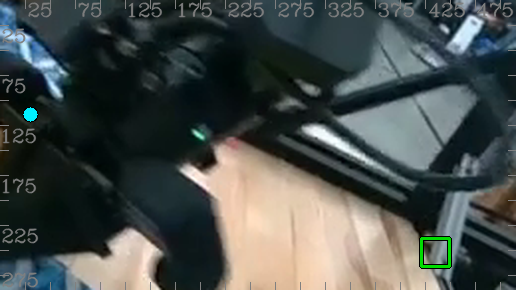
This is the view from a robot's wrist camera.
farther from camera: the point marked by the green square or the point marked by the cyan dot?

the point marked by the green square

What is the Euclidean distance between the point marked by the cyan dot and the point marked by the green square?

53.9 centimeters

